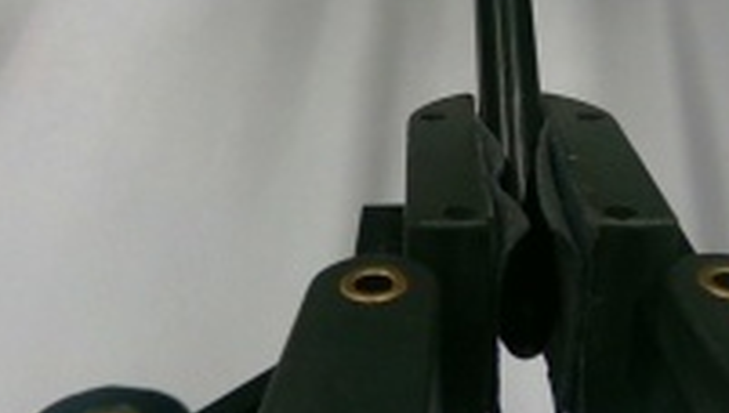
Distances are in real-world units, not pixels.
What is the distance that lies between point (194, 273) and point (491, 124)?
0.12 meters

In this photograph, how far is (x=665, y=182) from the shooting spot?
20.0cm

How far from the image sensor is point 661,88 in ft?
0.72

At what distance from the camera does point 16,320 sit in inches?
8.20

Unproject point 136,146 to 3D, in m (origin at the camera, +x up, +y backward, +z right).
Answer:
(0.017, -0.237, -0.065)

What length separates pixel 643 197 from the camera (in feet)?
0.27

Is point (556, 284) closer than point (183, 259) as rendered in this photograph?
Yes

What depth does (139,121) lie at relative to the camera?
0.24 metres

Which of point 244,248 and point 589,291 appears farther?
point 244,248

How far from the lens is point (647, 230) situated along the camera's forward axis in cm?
7.8

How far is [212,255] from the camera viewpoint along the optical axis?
21.0cm

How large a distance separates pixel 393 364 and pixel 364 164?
15.5 cm

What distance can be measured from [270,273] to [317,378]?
0.14 metres

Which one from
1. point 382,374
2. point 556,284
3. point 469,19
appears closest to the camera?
point 382,374

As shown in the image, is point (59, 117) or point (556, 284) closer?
point (556, 284)

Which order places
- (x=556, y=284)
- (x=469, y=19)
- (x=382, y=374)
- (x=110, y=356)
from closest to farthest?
1. (x=382, y=374)
2. (x=556, y=284)
3. (x=110, y=356)
4. (x=469, y=19)

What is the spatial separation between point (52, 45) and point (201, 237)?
3.97 inches

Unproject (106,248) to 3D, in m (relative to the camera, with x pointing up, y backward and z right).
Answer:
(-0.011, -0.217, -0.067)

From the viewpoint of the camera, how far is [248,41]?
257 mm

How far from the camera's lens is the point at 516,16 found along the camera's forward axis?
0.11 meters

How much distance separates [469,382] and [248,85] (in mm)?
176

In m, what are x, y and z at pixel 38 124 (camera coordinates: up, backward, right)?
(0.025, -0.248, -0.097)

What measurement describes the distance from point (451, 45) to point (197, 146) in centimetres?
8.2
